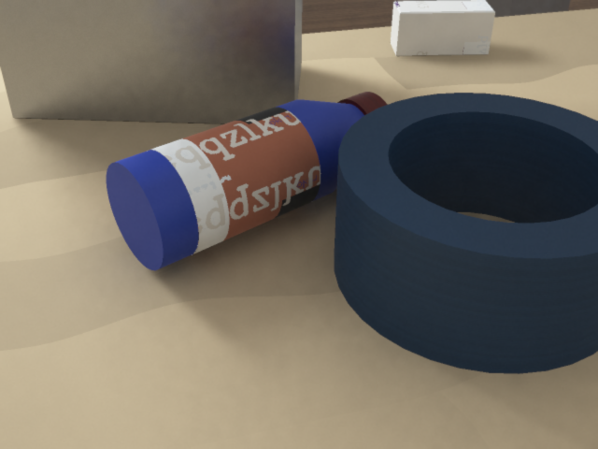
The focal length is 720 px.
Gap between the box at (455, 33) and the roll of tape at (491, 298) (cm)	15.5 cm
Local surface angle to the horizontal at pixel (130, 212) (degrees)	90°
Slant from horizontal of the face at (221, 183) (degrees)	55°
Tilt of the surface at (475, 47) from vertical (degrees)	0°
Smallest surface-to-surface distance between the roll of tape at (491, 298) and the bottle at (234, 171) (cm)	0.8 cm
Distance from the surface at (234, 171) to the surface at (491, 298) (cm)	10.6 cm
